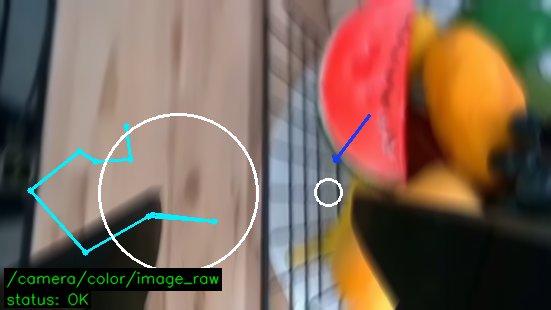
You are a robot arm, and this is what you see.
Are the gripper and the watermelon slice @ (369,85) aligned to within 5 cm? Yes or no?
no

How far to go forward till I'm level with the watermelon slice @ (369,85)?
14.6 cm

